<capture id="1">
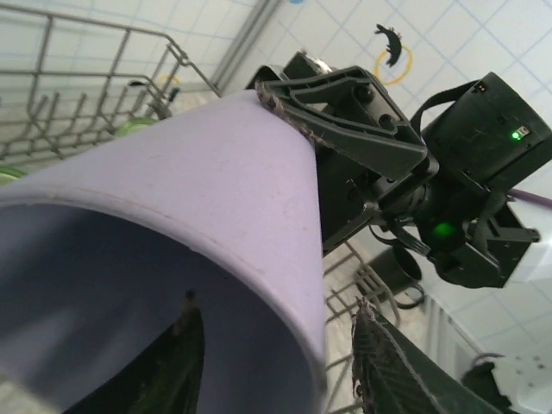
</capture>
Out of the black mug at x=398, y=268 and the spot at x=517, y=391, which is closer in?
spot at x=517, y=391
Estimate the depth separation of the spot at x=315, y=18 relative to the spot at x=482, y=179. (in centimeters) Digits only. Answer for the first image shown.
48.6
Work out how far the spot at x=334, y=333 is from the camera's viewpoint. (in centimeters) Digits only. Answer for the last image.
52.7
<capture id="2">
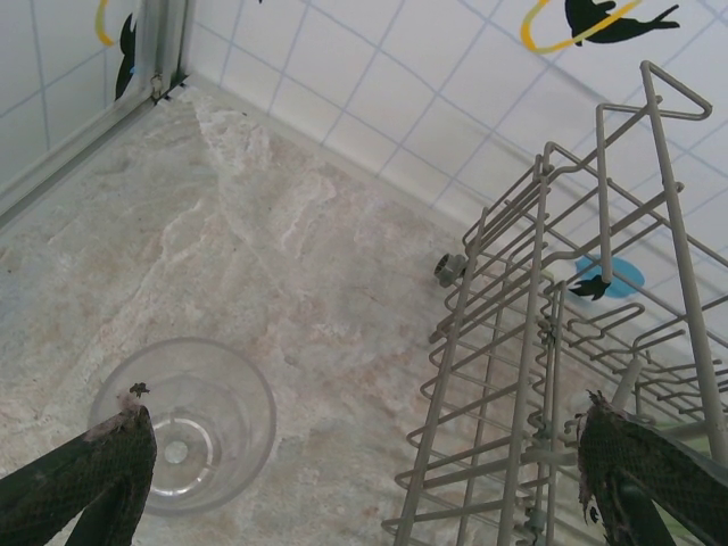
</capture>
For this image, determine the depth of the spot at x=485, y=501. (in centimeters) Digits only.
35.0
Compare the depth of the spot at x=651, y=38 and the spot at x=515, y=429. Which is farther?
spot at x=651, y=38
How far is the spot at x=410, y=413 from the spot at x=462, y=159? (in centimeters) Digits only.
27.9
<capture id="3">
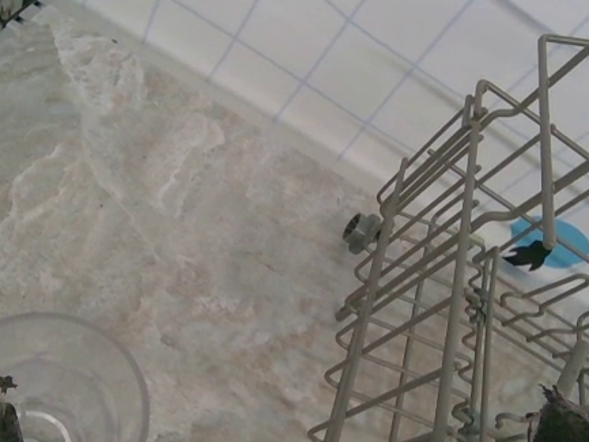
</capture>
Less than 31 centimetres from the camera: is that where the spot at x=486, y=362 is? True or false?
False.
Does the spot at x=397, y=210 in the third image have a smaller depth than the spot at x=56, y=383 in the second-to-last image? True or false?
False.
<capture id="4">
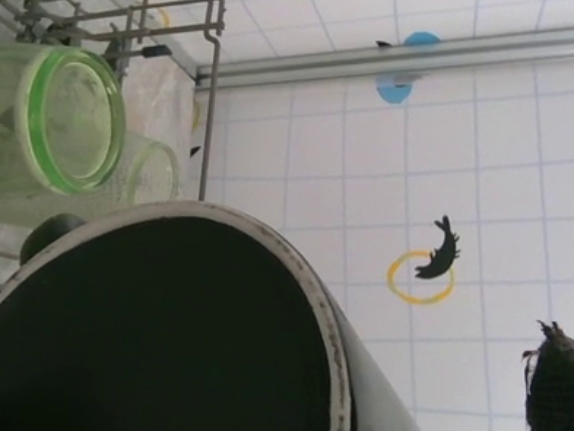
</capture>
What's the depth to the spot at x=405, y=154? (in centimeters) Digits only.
76.8
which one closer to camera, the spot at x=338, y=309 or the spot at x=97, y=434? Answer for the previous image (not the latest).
spot at x=97, y=434
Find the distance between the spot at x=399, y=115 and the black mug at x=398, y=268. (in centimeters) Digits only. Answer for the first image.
48.1
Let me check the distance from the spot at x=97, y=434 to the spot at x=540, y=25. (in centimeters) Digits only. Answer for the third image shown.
42.1
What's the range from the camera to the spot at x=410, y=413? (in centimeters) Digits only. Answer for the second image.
36.4
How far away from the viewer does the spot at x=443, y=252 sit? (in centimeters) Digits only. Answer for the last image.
73.7
